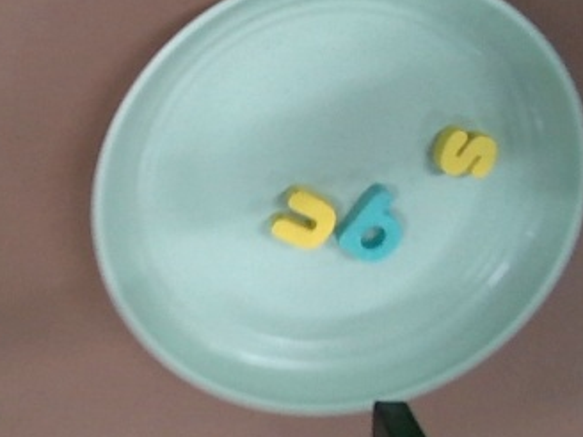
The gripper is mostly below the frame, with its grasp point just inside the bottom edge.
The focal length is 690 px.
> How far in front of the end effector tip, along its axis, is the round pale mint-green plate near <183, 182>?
13.0 centimeters
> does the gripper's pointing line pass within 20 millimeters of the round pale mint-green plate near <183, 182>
no
